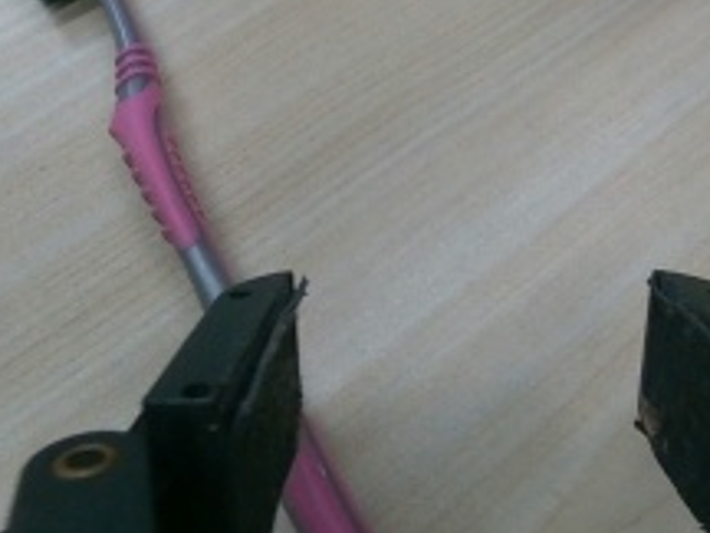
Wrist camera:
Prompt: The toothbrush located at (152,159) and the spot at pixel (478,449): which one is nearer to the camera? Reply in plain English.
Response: Between the toothbrush located at (152,159) and the spot at pixel (478,449), the lens is nearest to the spot at pixel (478,449).

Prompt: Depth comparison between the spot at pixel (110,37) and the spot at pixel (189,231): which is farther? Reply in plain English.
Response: When the spot at pixel (110,37) and the spot at pixel (189,231) are compared by camera distance, the farther is the spot at pixel (110,37).

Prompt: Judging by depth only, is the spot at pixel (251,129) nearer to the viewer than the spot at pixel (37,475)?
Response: No

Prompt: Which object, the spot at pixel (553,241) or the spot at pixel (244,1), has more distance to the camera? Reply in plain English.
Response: When the spot at pixel (553,241) and the spot at pixel (244,1) are compared by camera distance, the farther is the spot at pixel (244,1).

